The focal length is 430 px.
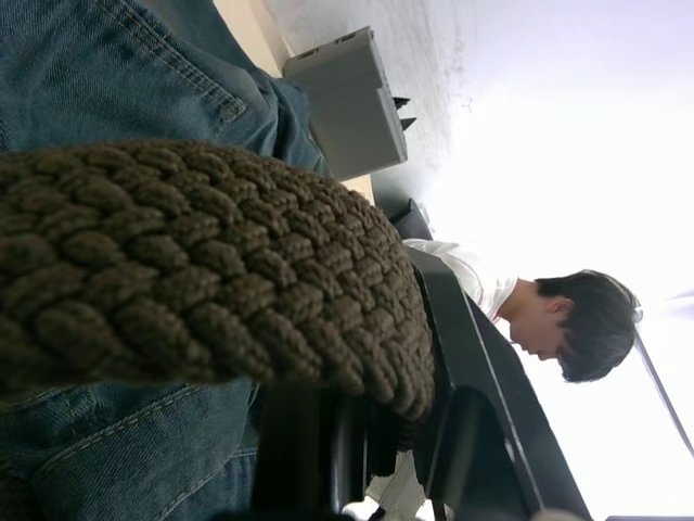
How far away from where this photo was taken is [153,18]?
215 mm

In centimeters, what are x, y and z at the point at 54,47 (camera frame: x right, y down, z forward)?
(-12.8, -9.3, 18.7)

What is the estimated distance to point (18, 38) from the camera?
17.4cm

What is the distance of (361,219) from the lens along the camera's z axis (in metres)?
0.067

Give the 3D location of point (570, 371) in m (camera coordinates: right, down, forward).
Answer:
(0.459, 0.230, 0.868)

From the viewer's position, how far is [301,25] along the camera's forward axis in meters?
0.632

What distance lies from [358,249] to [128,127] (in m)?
0.207

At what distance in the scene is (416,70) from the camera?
0.743 m

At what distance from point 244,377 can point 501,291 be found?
943 millimetres

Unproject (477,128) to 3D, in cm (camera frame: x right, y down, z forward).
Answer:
(27.7, -27.4, 90.0)

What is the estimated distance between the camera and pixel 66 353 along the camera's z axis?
4.5 cm

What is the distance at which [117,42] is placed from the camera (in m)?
0.209

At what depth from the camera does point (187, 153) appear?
61 millimetres

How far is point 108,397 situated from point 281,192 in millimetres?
125

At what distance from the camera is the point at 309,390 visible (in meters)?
0.062

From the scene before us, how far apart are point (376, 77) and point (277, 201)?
58.3 centimetres

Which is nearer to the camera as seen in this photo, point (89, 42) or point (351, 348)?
point (351, 348)

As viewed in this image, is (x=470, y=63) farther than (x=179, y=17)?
Yes

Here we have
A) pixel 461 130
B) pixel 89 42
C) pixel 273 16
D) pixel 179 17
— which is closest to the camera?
pixel 89 42

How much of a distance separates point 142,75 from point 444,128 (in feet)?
2.479

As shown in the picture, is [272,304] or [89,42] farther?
[89,42]

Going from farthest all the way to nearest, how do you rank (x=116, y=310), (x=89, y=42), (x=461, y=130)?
(x=461, y=130) → (x=89, y=42) → (x=116, y=310)

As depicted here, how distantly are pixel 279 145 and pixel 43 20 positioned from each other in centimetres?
21.0
